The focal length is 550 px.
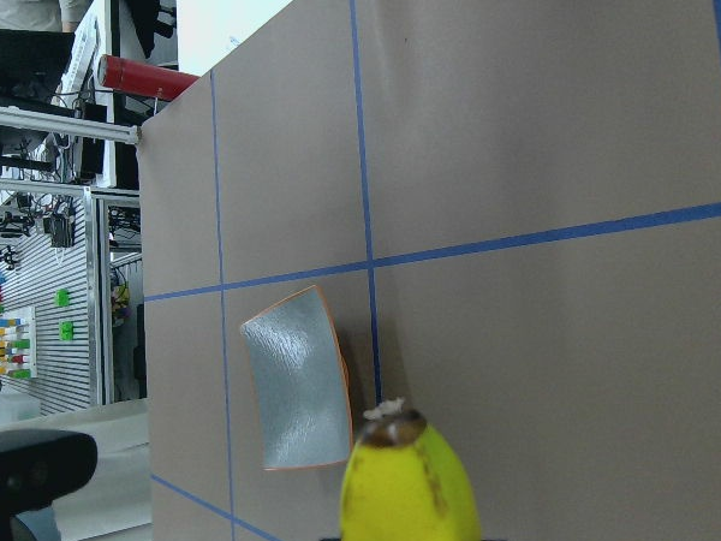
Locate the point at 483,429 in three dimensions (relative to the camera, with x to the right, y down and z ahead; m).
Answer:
(0.123, 0.159, 0.552)

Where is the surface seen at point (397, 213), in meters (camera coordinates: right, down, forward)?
(0.043, -0.067, 0.645)

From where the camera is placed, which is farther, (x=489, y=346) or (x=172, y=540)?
(x=172, y=540)

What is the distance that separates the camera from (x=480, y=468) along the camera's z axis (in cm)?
55.5

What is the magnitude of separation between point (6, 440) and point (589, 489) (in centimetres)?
43.4

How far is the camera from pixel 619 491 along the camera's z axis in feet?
1.47

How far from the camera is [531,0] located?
1.663 feet

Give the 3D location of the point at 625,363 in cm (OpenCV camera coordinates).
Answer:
(21.3, 7.5, 44.4)

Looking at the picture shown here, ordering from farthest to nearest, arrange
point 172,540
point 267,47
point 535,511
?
point 172,540
point 267,47
point 535,511

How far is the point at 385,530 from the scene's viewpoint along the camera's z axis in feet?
0.45

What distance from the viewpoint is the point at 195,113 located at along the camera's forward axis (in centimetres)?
106.8

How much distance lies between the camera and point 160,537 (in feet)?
3.95

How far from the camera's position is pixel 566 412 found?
484mm

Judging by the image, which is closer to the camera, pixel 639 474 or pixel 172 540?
pixel 639 474

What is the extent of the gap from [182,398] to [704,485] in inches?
37.70

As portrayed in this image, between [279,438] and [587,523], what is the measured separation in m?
0.40

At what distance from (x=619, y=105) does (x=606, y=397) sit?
0.24 m

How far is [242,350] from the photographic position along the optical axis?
0.93 metres

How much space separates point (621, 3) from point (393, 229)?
316mm

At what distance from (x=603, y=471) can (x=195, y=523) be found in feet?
2.81

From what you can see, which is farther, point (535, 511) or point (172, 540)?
point (172, 540)

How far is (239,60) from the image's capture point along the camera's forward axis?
3.059ft

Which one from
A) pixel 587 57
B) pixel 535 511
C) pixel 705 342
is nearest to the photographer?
pixel 705 342
